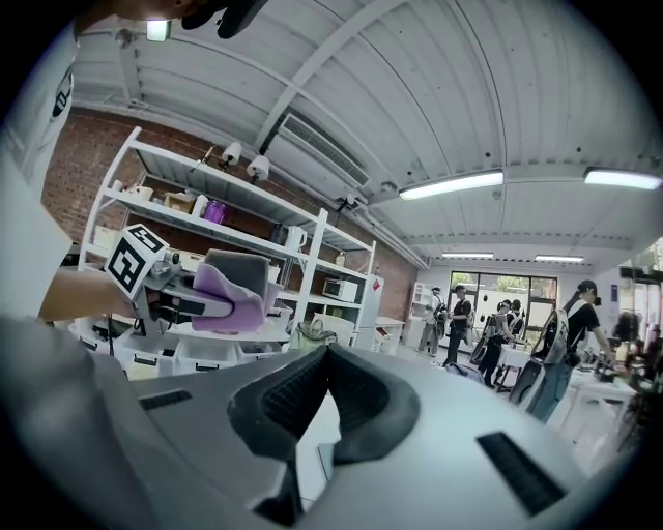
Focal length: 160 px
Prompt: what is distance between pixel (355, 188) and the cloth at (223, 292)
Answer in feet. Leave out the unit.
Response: 7.7

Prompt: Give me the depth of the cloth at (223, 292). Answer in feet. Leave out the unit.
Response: 0.7

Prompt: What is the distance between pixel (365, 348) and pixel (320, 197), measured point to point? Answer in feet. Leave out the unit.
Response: 8.4

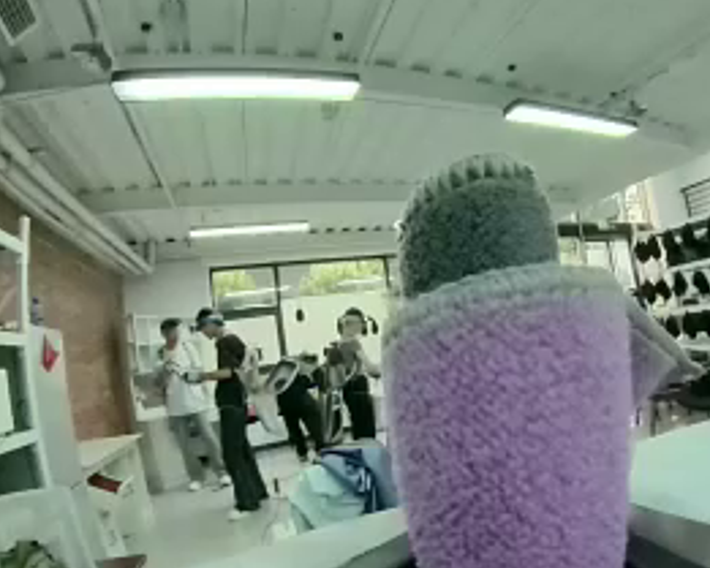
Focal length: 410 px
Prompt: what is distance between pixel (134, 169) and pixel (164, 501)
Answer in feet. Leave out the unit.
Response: 10.0

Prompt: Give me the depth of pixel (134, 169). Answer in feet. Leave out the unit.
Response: 11.9

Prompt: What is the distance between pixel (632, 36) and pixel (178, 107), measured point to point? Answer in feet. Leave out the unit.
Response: 10.0

